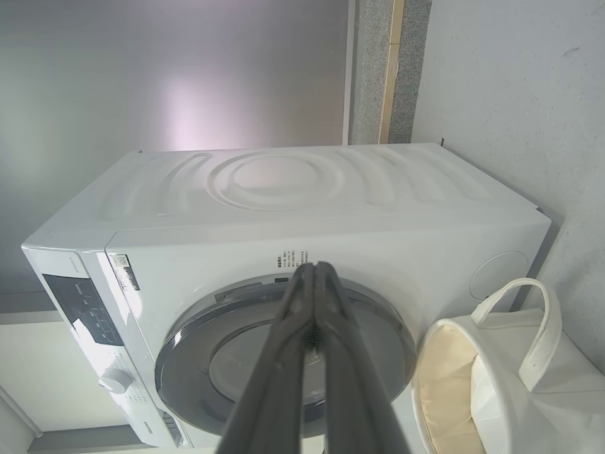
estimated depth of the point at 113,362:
56.4 centimetres
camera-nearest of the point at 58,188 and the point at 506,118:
the point at 506,118
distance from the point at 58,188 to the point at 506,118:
158.8 centimetres
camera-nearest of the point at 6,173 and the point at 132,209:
the point at 132,209
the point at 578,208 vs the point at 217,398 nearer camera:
the point at 578,208
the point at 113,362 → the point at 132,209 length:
27.8 centimetres
